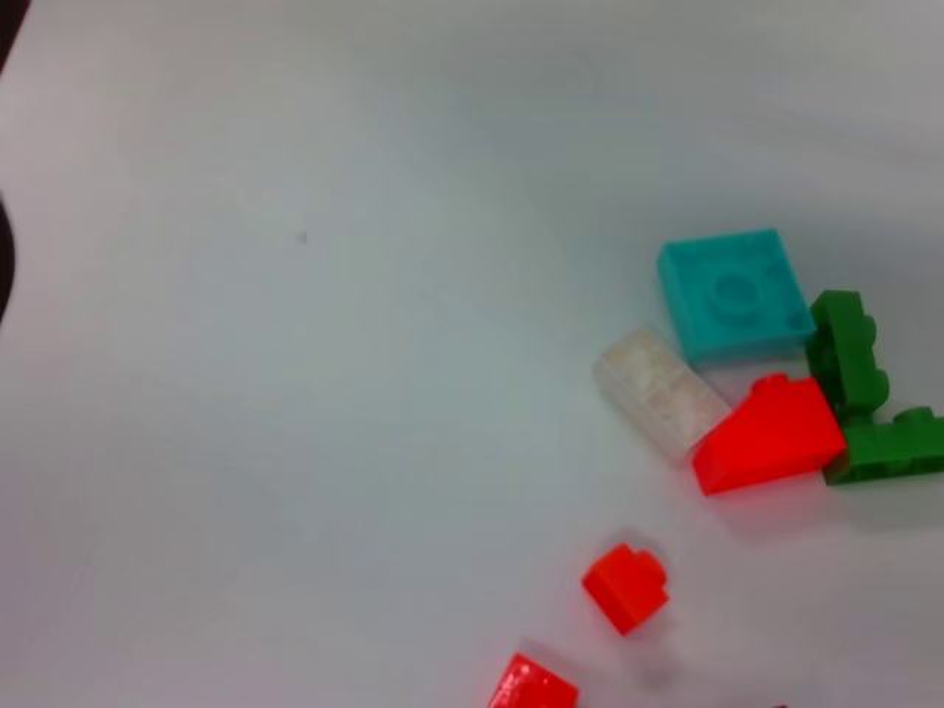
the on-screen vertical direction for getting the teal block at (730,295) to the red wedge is down
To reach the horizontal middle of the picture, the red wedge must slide left.
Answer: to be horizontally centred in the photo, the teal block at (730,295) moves left.
